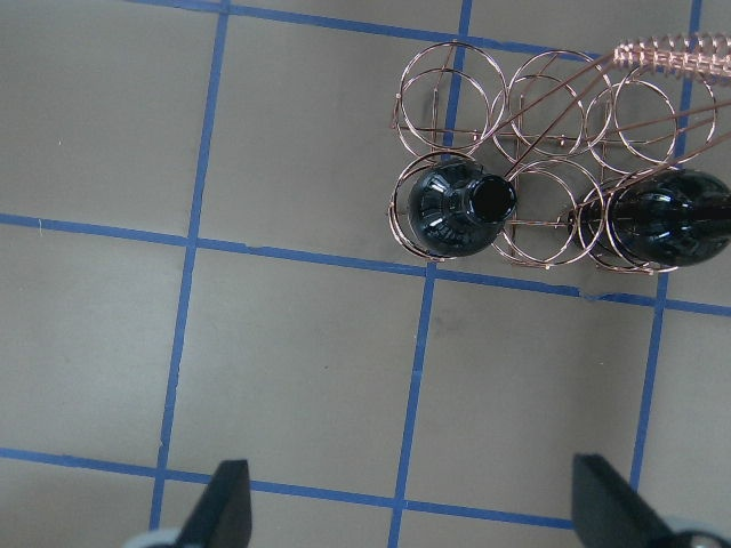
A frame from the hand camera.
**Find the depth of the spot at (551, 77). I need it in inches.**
21.1

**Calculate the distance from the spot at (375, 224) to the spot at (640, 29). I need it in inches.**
13.2

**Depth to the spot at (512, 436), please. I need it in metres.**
0.539

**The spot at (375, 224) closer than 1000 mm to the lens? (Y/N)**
Y

